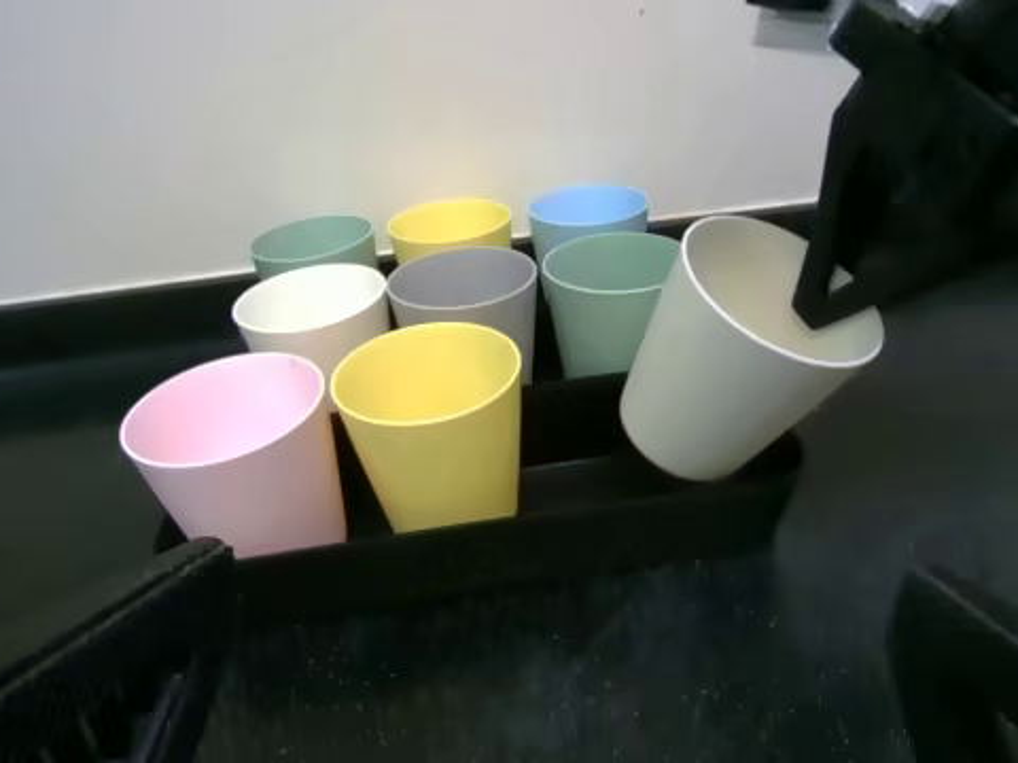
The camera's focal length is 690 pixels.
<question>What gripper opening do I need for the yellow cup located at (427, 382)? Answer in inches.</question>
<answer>About 2.5 inches across.</answer>
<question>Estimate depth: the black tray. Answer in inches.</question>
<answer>Roughly 10.5 inches from the viewpoint.</answer>
